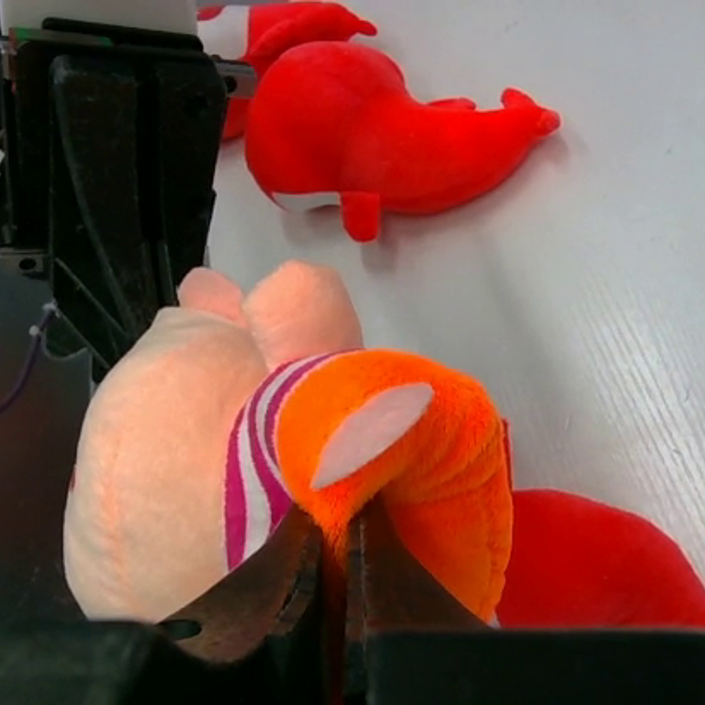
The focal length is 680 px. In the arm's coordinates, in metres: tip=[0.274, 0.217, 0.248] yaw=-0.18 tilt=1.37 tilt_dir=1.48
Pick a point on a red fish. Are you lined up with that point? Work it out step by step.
Red fish: pixel (338, 135)
Going straight down, the gripper lands at: (343, 501)
Gap right in the picture ≈ -0.079 m
Gap up in the picture ≈ 0.311 m
Picture right, in the arm's axes = (cos(yaw), sin(yaw)) = (cos(-0.18), sin(-0.18)) = (0.984, -0.179)
Picture up, in the arm's axes = (-sin(yaw), cos(yaw)) = (0.179, 0.984)
Move = gap right × picture right + gap up × picture up = -0.079 × (0.984, -0.179) + 0.311 × (0.179, 0.984) = (-0.022, 0.320) m
Goal = tip + move = (0.274, 0.217) + (-0.022, 0.320) = (0.252, 0.537) m
Distance to move = √((-0.022)² + 0.320²) = 0.321 m
Lined up (within 0.02 m)? 0.321 ≥ 0.02, so no
